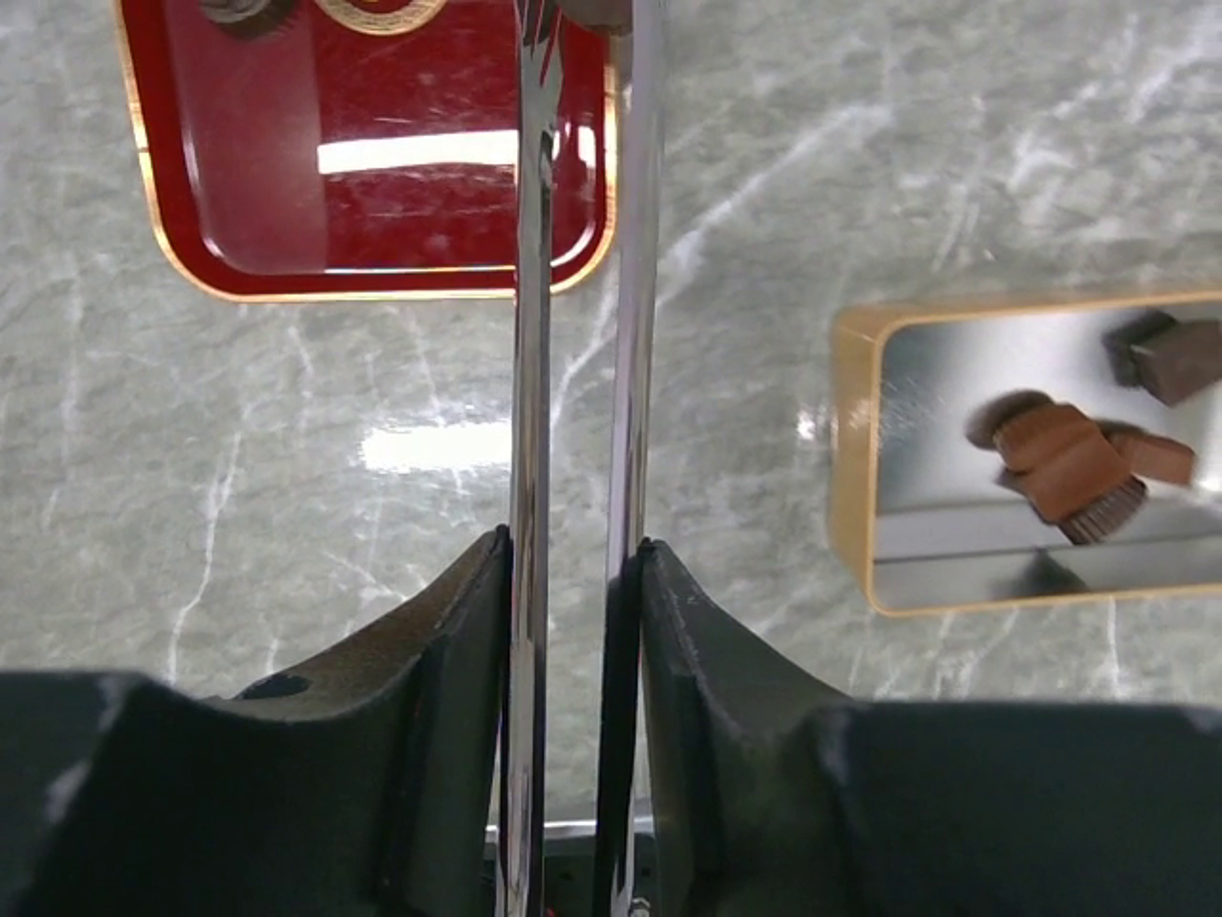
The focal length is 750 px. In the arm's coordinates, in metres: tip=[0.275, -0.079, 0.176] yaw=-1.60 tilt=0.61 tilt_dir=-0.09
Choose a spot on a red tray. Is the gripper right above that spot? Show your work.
Red tray: at (329, 161)
Going straight down, the gripper lands at: (582, 397)
Offset right in the image ≈ -0.095 m
Offset up in the image ≈ 0.090 m
Image right, in the arm's axes = (cos(yaw), sin(yaw)) = (cos(-1.60), sin(-1.60)) = (-0.029, -1.000)
Image up, in the arm's axes = (-sin(yaw), cos(yaw)) = (1.000, -0.029)
Move = offset right · image right + offset up · image up = -0.095 · (-0.029, -1.000) + 0.090 · (1.000, -0.029) = (0.093, 0.092) m
Target = tip + move = (0.275, -0.079) + (0.093, 0.092) = (0.368, 0.013) m
Length of the move = √(0.093² + 0.092²) = 0.131 m
Lined up (within 0.02 m)? 0.131 ≥ 0.02, so no
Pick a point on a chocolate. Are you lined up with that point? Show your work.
Chocolate: at (1110, 514)
Going straight down, the gripper lands at: (582, 397)
Offset right in the image ≈ 0.216 m
Offset up in the image ≈ -0.043 m
Image right, in the arm's axes = (cos(yaw), sin(yaw)) = (cos(-1.60), sin(-1.60)) = (-0.029, -1.000)
Image up, in the arm's axes = (-sin(yaw), cos(yaw)) = (1.000, -0.029)
Move = offset right · image right + offset up · image up = 0.216 · (-0.029, -1.000) + (-0.043) · (1.000, -0.029) = (-0.049, -0.215) m
Target = tip + move = (0.275, -0.079) + (-0.049, -0.215) = (0.226, -0.294) m
Length of the move = √((-0.049)² + (-0.215)²) = 0.221 m
Lined up (within 0.02 m)? 0.221 ≥ 0.02, so no
